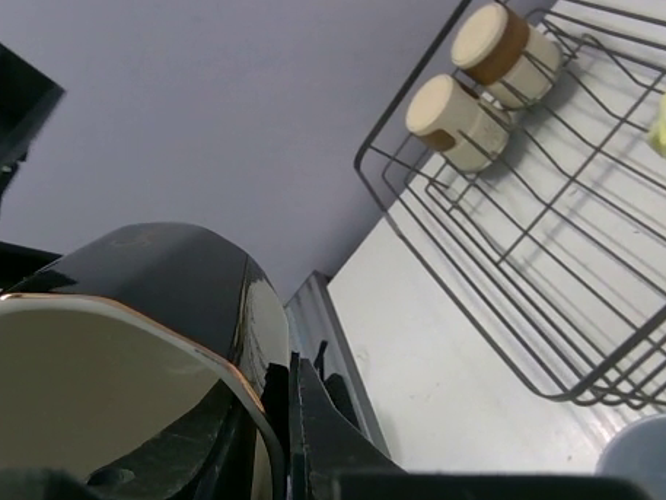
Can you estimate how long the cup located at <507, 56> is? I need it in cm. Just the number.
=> 10.4
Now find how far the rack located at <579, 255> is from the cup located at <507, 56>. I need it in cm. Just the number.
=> 19.9
